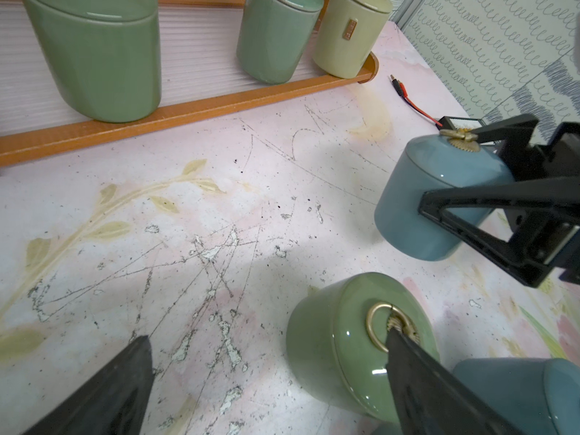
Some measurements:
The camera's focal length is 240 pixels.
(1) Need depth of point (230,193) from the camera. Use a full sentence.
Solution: The camera is separated from point (230,193) by 23.2 centimeters.
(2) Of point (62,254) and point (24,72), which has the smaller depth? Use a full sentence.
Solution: For point (62,254) versus point (24,72), closer to the camera is point (62,254).
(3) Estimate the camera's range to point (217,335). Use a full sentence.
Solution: From the viewpoint of this photo, point (217,335) is 17.9 centimeters away.
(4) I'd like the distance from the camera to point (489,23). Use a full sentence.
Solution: The depth at point (489,23) is 57.3 centimeters.
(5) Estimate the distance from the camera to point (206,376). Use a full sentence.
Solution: From the viewpoint of this photo, point (206,376) is 16.6 centimeters away.
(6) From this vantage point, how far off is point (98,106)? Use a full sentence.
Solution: Point (98,106) is at a depth of 16.7 centimeters.
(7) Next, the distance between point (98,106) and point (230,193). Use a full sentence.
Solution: The distance of point (98,106) from point (230,193) is about 11.9 centimeters.
